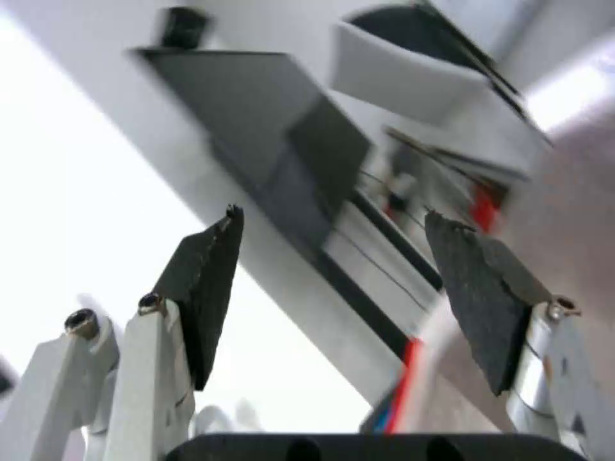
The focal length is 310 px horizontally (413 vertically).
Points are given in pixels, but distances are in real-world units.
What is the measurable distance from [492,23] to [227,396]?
250.0 cm

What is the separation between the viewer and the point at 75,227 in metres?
1.005

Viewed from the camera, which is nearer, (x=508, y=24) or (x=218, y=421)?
(x=218, y=421)

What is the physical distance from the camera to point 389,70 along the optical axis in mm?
1473

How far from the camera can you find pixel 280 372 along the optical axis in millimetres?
920

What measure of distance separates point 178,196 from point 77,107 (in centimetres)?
36.7

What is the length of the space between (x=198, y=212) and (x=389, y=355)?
68.8cm

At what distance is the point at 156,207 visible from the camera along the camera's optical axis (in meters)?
0.935

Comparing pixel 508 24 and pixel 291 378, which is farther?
pixel 508 24

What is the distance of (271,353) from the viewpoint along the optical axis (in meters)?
0.907

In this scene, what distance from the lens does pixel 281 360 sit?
90.4 centimetres

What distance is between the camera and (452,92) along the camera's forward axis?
4.877ft

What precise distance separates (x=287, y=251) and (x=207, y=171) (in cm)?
32.5

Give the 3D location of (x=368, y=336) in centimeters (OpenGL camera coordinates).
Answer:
(19.0, -25.5, -101.6)

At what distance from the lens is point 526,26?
2333mm

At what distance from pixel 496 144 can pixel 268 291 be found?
96.18 inches

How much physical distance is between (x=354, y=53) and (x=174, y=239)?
101.9cm

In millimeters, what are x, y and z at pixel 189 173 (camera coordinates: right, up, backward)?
(-373, 136, -970)

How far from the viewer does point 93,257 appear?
3.336ft

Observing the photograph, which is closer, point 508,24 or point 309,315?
point 309,315

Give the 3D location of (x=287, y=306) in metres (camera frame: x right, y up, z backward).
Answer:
(-0.063, -0.160, -0.901)
